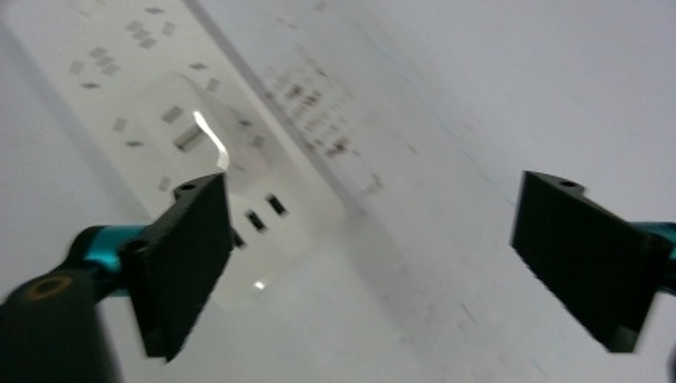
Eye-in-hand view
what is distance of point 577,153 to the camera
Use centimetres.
The depth is 21.9 centimetres.

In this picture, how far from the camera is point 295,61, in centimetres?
Estimated at 22.2 centimetres.

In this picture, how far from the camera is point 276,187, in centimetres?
Maybe 18.5 centimetres.

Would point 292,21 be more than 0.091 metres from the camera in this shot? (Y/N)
Y

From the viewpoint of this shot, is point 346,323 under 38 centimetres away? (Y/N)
Y

